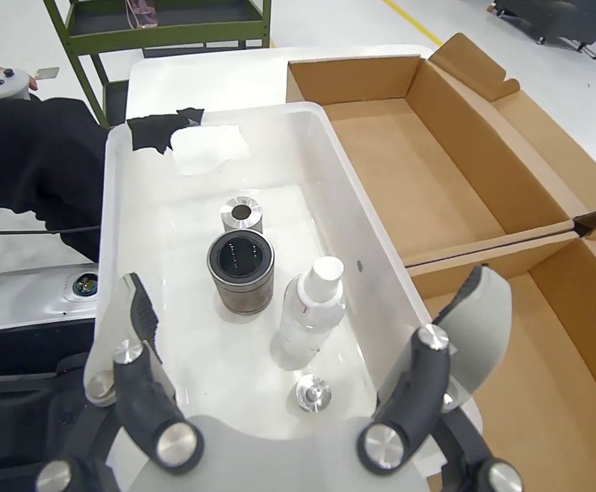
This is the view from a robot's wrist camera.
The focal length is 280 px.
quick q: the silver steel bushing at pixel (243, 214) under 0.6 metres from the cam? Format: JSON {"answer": true}
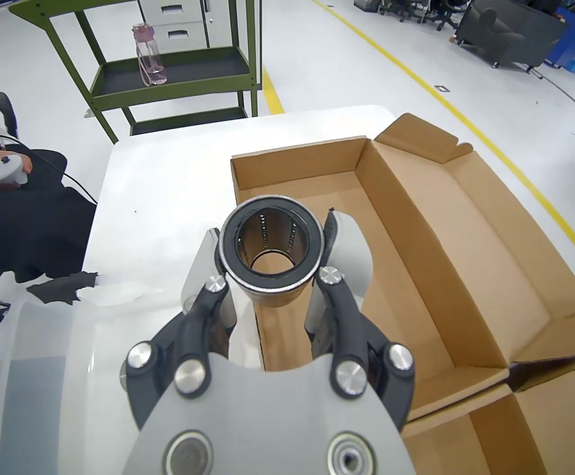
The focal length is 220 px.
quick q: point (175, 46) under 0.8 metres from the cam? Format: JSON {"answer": false}
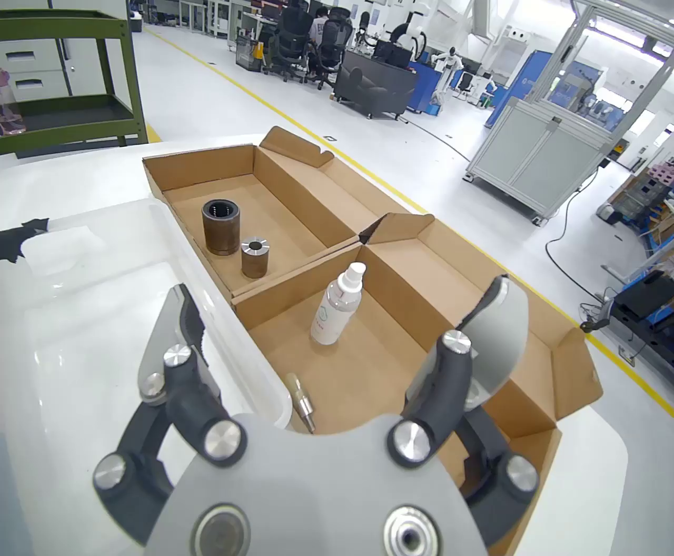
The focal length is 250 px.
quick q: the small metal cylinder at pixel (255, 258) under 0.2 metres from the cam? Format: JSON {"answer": false}
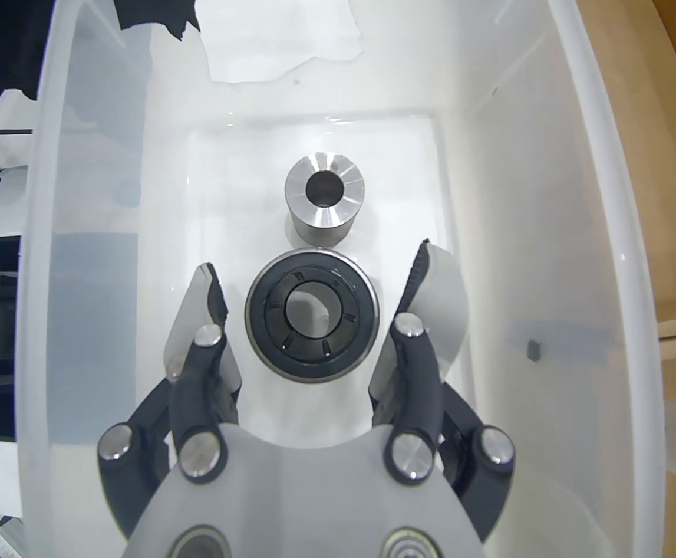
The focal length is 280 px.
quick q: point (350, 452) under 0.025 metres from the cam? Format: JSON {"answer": false}
